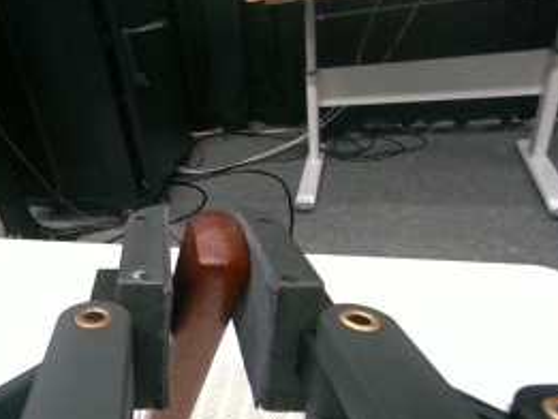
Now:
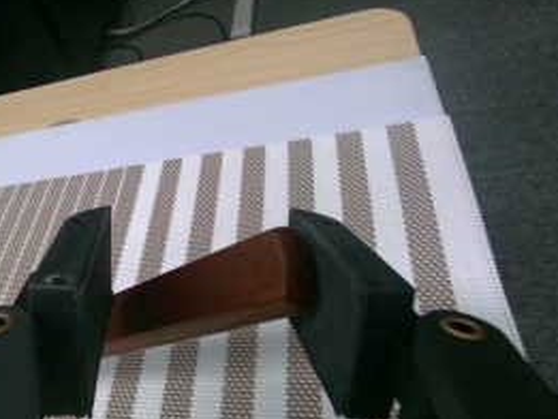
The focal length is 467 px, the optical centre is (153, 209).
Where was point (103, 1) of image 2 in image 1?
[180, 141]
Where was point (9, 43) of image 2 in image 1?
[92, 161]
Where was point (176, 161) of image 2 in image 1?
hidden
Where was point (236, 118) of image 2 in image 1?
[434, 353]
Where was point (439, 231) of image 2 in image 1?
out of view
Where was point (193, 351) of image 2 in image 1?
out of view
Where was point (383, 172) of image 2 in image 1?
out of view
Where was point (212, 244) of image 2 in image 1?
out of view
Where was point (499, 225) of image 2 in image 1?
out of view
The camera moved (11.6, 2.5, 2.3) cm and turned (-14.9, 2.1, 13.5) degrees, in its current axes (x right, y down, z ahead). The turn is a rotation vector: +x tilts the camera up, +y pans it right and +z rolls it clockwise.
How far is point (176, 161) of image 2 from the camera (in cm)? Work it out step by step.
Same point in image 1: hidden, so can't triangulate
Estimated depth ≈ 25.9 cm
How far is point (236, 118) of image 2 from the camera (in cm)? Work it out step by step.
Same point in image 1: (434, 353)
Lens distortion: small
Corrected for the turn = (434, 353) rotated by (14.9, -2.1, -13.5) degrees = (415, 163)
Disparity in x = 415 - 236 = 179 px
Pixels from centre = 415 - 153 = 262 px
Depth = (focal length · move right - pixels from centre · move ahead) / disparity = (467 · 11.6 - 262 · 2.3) / 179 = (5417.2 - 602.6) / 179 = 4814.6 / 179 = 26.9 cm
